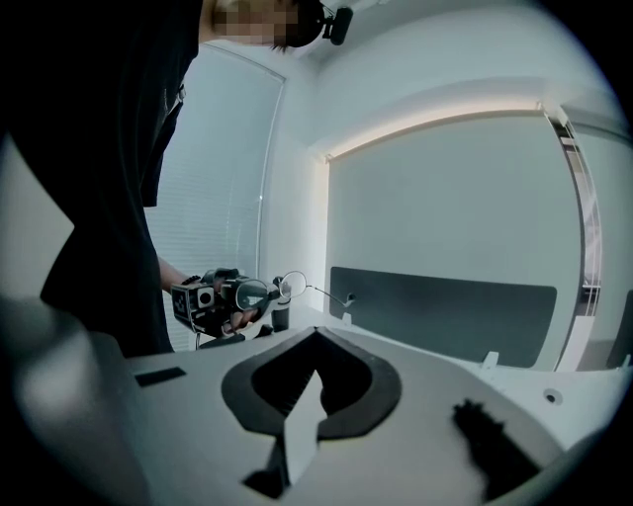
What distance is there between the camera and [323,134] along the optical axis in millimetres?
806

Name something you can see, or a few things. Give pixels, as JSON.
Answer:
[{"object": "glasses", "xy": [249, 294]}]

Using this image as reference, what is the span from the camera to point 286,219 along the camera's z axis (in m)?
0.82

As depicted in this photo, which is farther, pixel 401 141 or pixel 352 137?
pixel 352 137

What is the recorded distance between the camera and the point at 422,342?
362mm

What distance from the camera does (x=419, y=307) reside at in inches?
15.11

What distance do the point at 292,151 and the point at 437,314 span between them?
3.490 ft

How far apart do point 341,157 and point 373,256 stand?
675 mm

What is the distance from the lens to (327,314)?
0.67 m

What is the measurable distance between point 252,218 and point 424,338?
85.9 cm

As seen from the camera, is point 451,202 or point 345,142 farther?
point 345,142

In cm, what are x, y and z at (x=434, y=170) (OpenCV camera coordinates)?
(49.2, -33.8, 48.9)

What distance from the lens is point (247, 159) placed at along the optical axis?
2.206 ft

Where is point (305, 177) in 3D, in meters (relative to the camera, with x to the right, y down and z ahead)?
(-0.081, -0.464, 0.888)

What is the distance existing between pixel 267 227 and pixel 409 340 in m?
0.78

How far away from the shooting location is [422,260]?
0.53 metres

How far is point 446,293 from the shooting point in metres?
0.33

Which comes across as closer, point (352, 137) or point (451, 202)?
point (451, 202)
